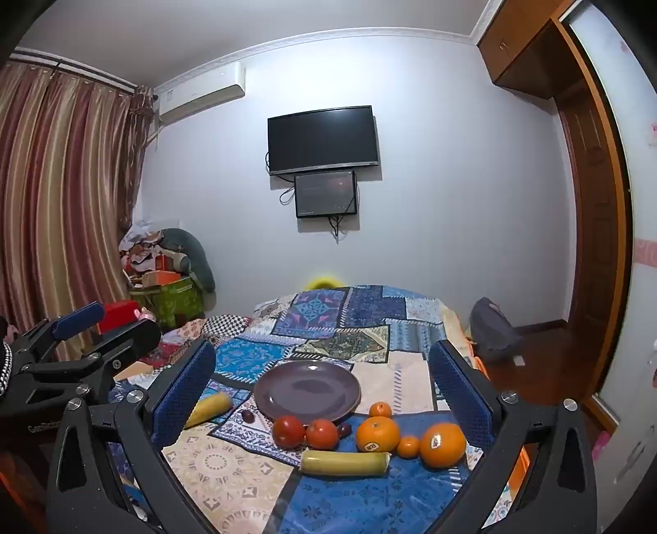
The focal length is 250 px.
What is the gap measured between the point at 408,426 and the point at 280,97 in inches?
79.52

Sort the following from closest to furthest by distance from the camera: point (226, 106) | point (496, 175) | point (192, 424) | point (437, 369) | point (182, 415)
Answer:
point (182, 415)
point (437, 369)
point (192, 424)
point (496, 175)
point (226, 106)

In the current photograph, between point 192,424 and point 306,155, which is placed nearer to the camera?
point 192,424

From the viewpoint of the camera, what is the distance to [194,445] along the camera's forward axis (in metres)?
0.27

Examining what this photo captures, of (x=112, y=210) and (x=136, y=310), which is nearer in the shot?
(x=136, y=310)

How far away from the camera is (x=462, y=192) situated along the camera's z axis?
1.47 m

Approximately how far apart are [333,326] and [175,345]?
76.7 centimetres

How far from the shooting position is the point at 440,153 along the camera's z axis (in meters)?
1.45

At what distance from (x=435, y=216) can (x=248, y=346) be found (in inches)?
55.17

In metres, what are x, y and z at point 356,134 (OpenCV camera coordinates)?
(0.229, -0.895, 1.464)

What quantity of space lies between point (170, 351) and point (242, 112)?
1728mm

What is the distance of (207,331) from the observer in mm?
1140

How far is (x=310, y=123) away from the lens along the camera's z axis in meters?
1.50

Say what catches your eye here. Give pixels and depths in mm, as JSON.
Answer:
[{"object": "patchwork cloth", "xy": [230, 473], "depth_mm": 228}, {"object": "bigger orange", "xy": [442, 445], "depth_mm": 242}, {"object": "stickered orange", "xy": [377, 433], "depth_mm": 286}, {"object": "purple plate", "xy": [307, 390], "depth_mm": 451}]

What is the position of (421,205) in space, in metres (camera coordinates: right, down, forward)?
(0.655, -0.444, 1.538)

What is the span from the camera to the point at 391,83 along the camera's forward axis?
55.18 inches

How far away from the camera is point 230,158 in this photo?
66.83 inches

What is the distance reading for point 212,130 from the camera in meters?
1.69
